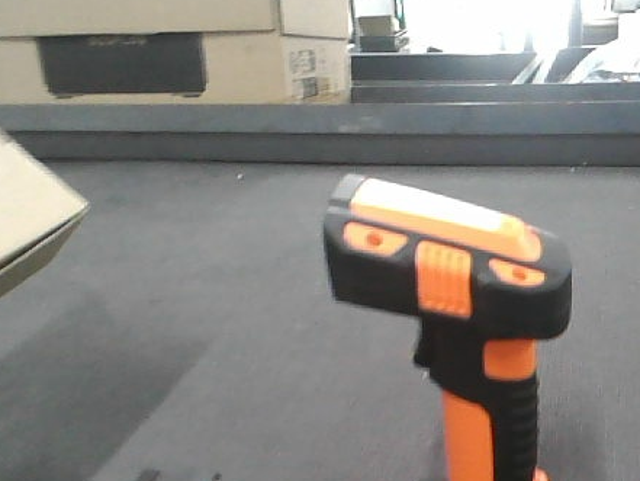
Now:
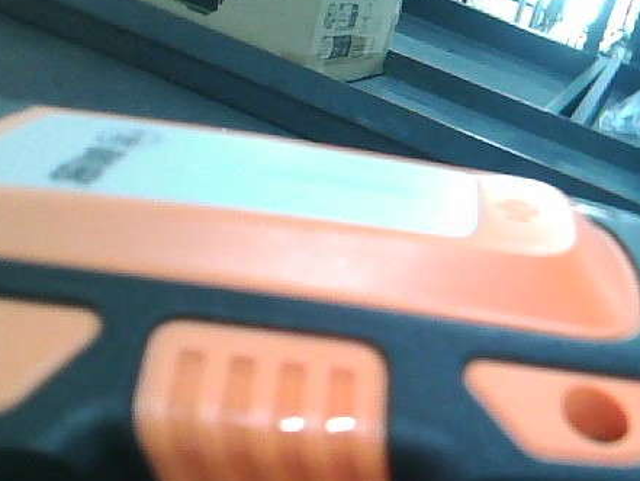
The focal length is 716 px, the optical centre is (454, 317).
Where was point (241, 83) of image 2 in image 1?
[241, 138]
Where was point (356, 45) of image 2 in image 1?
[322, 85]
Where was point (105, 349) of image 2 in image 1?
moved
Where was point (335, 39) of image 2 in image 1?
[304, 82]
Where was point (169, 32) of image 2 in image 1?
[174, 121]
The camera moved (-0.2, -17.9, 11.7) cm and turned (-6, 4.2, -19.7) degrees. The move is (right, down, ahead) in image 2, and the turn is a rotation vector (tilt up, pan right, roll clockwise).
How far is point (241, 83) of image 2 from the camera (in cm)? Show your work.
In image 1: (241, 138)
Lens distortion: small
Without the rotation = (241, 138) rotated by (6, -4.2, 19.7) degrees = (266, -23)
Parallax in y = -23 - 83 = -106 px
Pixels from centre = -23 - 317 = -340 px
Depth = (focal length * move down - pixels from centre * move ahead) / parallax = (716 * (-17.9) - (-340) * 11.7) / (-106) = (-12816.4 - (-3978)) / (-106) = -8838.4 / (-106) = 83.4 cm
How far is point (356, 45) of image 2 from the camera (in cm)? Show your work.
In image 1: (322, 85)
Lens distortion: small
Without the rotation = (322, 85) rotated by (6, -4.2, 19.7) degrees = (366, -46)
Parallax in y = -46 - 45 = -91 px
Pixels from centre = -46 - 317 = -363 px
Depth = (focal length * move down - pixels from centre * move ahead) / parallax = (716 * (-17.9) - (-363) * 11.7) / (-91) = (-12816.4 - (-4247.1)) / (-91) = -8569.3 / (-91) = 94.2 cm
